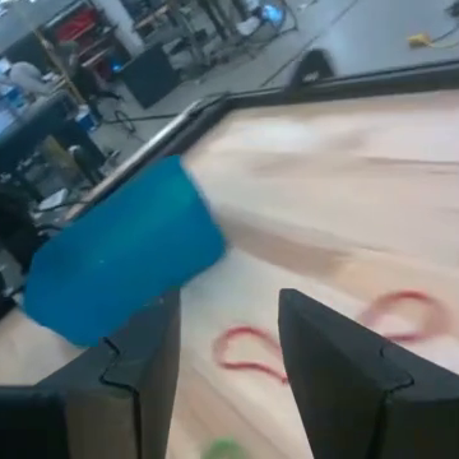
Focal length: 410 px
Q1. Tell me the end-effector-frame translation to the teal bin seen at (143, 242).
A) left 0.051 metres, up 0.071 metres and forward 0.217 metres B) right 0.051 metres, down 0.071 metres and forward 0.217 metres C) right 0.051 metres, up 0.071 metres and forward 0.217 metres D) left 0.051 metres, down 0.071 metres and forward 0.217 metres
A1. D) left 0.051 metres, down 0.071 metres and forward 0.217 metres

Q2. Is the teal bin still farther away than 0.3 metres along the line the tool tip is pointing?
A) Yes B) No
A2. B) No

